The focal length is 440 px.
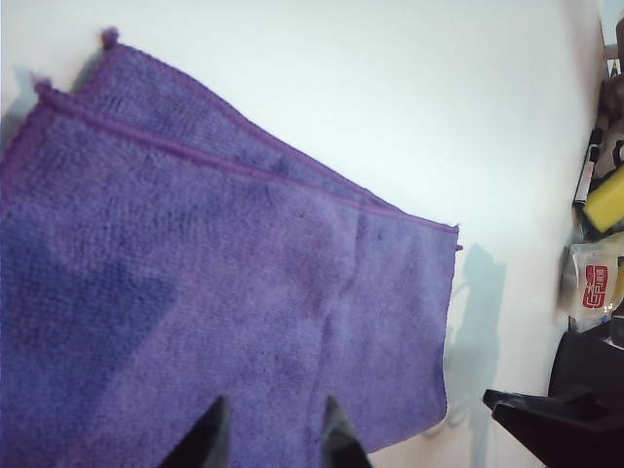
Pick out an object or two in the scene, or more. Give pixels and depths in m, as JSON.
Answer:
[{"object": "cloth", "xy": [215, 264], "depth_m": 0.149}, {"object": "packet", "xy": [594, 285], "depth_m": 0.657}]

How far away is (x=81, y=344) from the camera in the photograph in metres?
0.12

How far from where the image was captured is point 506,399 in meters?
0.31

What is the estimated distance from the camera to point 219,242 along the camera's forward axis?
0.15 meters

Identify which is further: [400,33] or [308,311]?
[400,33]

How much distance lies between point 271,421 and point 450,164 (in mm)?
218

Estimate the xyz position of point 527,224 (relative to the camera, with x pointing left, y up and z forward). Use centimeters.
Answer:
(-23.4, 1.2, 50.1)

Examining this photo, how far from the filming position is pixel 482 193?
37.7 cm

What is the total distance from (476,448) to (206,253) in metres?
0.46

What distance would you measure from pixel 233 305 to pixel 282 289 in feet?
0.09

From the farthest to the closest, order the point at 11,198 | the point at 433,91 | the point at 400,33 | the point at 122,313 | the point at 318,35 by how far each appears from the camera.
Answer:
1. the point at 433,91
2. the point at 400,33
3. the point at 318,35
4. the point at 122,313
5. the point at 11,198

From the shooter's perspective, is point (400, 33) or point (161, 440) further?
point (400, 33)

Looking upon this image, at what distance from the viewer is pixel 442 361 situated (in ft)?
1.10

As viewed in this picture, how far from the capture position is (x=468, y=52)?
0.31 metres

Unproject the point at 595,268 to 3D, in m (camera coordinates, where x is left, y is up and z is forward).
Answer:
(-0.404, -0.049, 0.653)

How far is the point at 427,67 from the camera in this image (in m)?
0.27

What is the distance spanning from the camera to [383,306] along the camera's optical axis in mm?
260

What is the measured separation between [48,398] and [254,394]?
0.267ft
